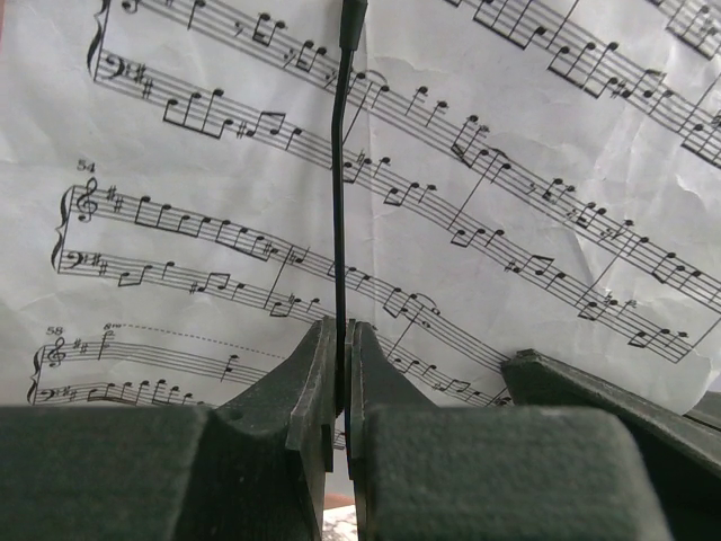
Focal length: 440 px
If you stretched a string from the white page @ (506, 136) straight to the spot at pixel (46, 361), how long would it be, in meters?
0.163 metres.

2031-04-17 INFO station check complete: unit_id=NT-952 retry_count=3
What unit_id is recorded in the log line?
NT-952

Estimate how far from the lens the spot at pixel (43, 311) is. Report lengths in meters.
0.137 metres.

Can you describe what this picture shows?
Creased white paper printed with piano-style music staves is seen close up, with a thin black rod running down the middle and dark gripper parts along the bottom.

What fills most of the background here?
Wrinkled printed sheet music

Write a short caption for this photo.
Dark gripper jaws and a thin black rod in front of printed sheet music.

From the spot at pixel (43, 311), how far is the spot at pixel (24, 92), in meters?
0.068 metres.

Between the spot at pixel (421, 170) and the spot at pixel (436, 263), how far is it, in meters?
0.030 metres.

